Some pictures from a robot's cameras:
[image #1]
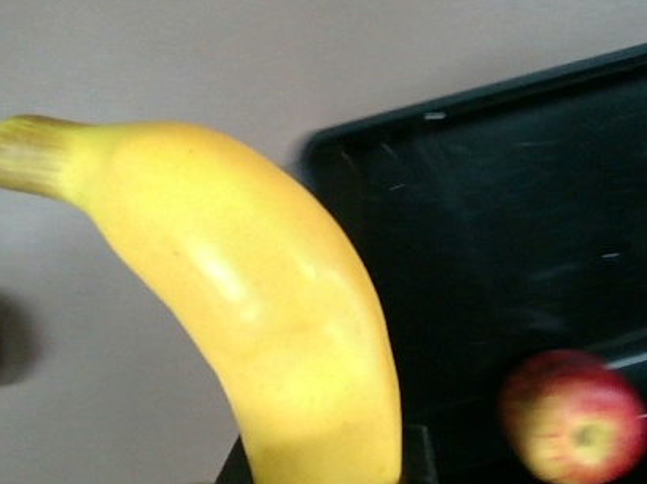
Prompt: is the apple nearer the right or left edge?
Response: right

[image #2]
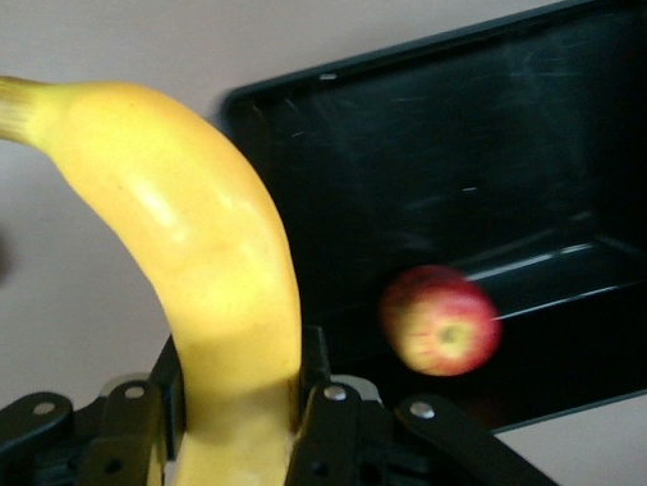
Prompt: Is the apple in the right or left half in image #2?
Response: right

